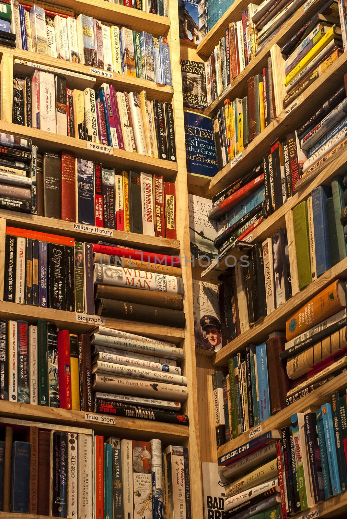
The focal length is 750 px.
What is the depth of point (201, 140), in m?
3.344
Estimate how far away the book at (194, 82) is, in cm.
350.8
